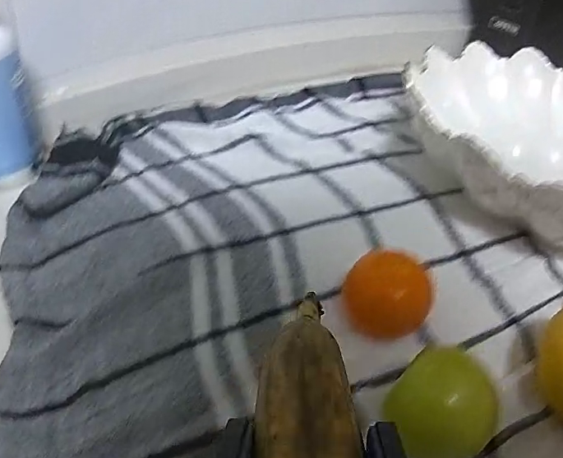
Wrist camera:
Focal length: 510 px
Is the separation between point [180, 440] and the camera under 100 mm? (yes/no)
No.
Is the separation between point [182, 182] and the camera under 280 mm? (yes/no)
No.
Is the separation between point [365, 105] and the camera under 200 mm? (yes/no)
No.
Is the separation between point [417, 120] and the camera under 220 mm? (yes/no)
No.
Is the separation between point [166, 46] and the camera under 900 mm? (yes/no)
Yes.
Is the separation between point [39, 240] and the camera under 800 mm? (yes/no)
Yes.
